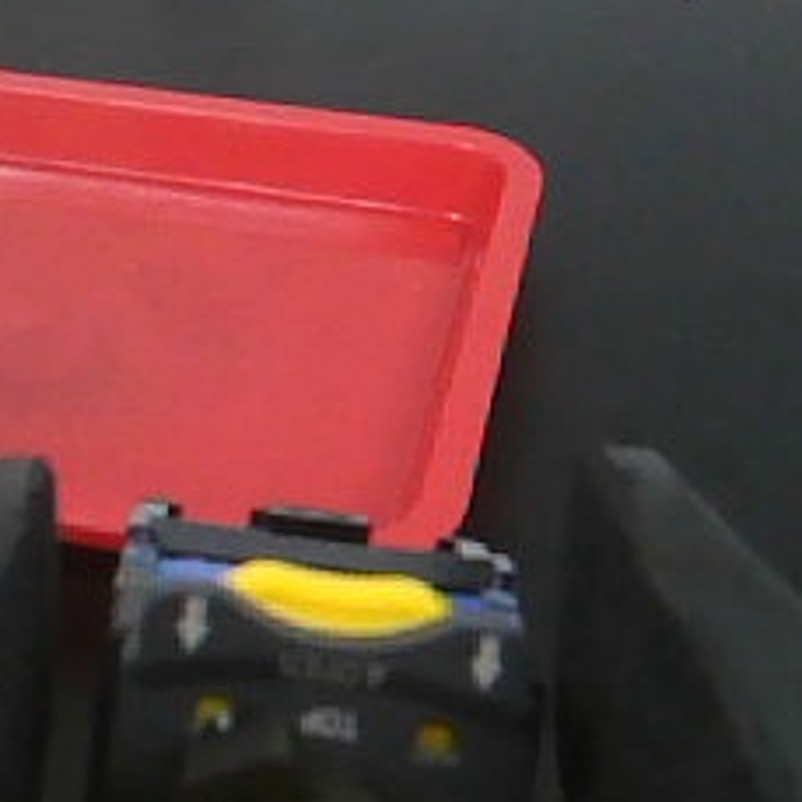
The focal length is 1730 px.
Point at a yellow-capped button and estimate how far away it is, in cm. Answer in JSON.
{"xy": [355, 607], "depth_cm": 11.0}
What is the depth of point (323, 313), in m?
0.642
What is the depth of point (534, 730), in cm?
11.0
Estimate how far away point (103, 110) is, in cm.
72.7
